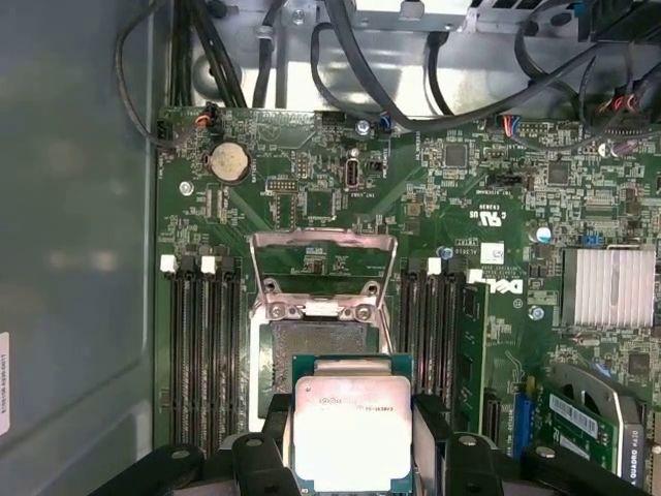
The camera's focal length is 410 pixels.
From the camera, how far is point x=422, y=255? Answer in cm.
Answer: 22.7 cm.
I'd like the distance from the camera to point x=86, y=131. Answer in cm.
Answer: 15.7 cm.
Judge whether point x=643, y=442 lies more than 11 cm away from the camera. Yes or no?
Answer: Yes.
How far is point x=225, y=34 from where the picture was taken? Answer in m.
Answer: 0.237 m.
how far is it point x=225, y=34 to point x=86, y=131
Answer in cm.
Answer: 11.8 cm.
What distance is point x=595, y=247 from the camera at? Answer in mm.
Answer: 229 mm.
